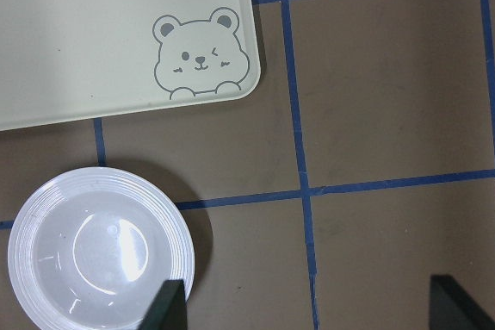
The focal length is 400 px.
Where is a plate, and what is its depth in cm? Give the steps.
Location: (96, 258)
Opposite edges: (8, 257), (194, 257)
Size in pixels = 194 - 8 = 186 px
True size ~ 22.0 cm
Distance from the camera = focal length * true size / size in pixels = 400 * 22.0 / 186 = 47.3 cm
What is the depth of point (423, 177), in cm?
48.9
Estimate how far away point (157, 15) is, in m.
0.477
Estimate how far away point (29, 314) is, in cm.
47.4
